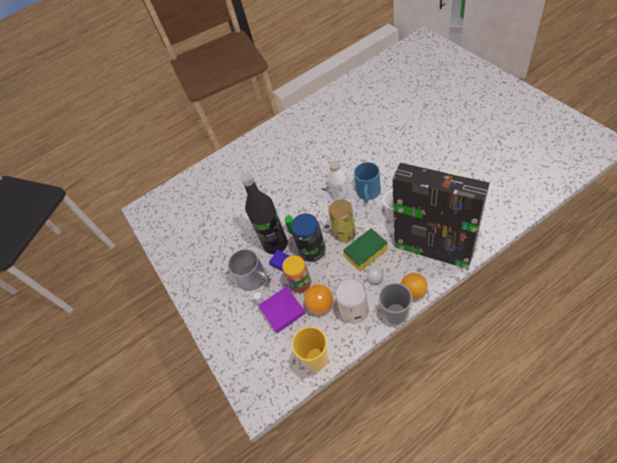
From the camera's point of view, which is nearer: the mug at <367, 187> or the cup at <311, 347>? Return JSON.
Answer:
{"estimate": "cup"}
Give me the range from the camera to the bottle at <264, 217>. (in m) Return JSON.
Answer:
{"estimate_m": 1.18}
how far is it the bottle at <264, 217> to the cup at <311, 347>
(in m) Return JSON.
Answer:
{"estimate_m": 0.35}
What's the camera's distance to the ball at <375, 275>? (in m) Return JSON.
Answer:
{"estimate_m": 1.19}
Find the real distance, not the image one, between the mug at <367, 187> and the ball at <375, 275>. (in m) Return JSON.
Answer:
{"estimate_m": 0.27}
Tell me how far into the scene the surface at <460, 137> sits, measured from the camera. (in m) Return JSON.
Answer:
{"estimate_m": 1.46}
